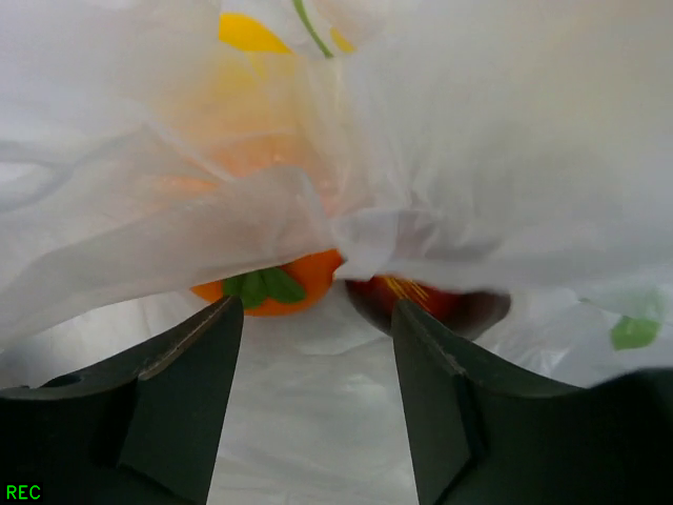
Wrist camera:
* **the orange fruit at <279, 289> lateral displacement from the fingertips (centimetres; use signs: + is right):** -2
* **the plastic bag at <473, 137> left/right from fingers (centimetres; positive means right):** 9
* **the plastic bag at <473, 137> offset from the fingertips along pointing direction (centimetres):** 14
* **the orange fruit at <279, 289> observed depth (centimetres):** 19
